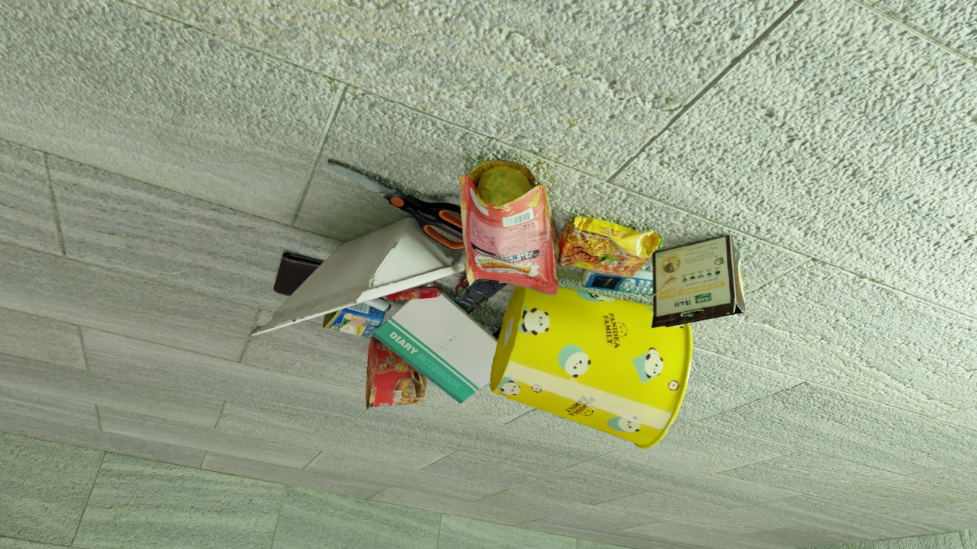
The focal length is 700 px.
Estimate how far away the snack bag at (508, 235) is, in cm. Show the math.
Edges: (508, 161), (508, 283)
Physical span ≈ 15.7 cm
Apparent span = 283 - 161 = 122 px
Depth = focal length × physical span / apparent span = 700 × 15.7 / 122 = 90.1 cm
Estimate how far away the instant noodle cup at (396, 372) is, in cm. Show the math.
Edges: (372, 338), (372, 408)
Physical span ≈ 13.6 cm
Apparent span = 408 - 338 = 70 px
Depth = focal length × physical span / apparent span = 700 × 13.6 / 70 = 136.0 cm
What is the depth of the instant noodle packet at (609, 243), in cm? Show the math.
Edges: (560, 237), (651, 256)
Physical span ≈ 12.9 cm
Apparent span = √((651 - 560)² + (256 - 237)²) = 93 px
Depth = focal length × physical span / apparent span = 700 × 12.9 / 93 = 97.1 cm
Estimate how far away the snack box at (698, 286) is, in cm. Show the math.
Edges: (653, 280), (741, 280)
Physical span ≈ 11.9 cm
Apparent span = 741 - 653 = 88 px
Depth = focal length × physical span / apparent span = 700 × 11.9 / 88 = 94.7 cm
